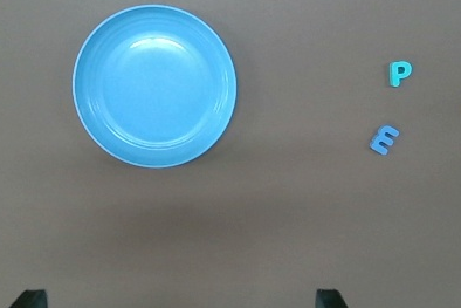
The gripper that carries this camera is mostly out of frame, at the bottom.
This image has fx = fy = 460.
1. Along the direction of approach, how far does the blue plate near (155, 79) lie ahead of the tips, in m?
0.411 m
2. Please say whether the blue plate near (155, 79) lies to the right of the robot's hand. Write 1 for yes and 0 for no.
0
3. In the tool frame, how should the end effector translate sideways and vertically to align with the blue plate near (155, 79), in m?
0.061 m to the left, 0.088 m up
